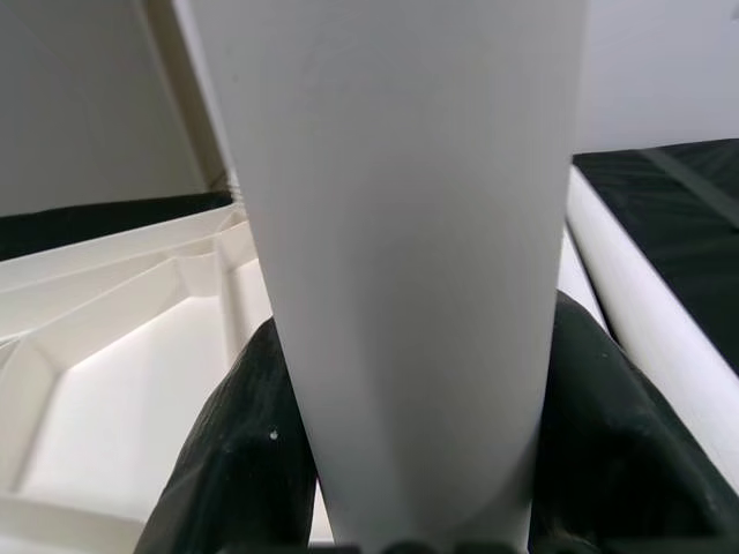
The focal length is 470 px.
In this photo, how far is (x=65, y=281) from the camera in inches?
13.14

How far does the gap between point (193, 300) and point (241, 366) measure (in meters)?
0.285

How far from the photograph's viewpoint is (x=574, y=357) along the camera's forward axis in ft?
0.200

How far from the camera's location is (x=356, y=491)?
2.48 inches

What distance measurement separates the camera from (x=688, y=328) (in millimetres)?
249

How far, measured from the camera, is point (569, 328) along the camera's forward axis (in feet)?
0.213

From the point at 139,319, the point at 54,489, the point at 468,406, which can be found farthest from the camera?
the point at 139,319

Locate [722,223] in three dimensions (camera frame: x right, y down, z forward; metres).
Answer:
(0.289, -0.037, 0.377)

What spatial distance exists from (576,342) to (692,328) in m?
0.239

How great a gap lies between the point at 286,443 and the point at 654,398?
4.6cm

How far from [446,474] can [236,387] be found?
3.0cm

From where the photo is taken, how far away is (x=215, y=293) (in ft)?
1.050

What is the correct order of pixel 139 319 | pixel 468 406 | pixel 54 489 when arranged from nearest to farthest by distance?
pixel 468 406
pixel 54 489
pixel 139 319

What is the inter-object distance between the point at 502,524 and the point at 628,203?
1.398 ft

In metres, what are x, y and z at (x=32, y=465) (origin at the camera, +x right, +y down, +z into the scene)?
(-0.162, 0.095, 0.223)

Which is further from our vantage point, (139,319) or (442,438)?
(139,319)

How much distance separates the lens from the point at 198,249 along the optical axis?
34.4cm

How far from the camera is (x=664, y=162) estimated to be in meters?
0.477

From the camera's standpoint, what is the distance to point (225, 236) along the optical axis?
341 mm

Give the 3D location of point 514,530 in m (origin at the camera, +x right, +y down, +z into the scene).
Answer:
(0.021, 0.037, 0.065)

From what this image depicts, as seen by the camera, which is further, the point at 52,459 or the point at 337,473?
the point at 52,459
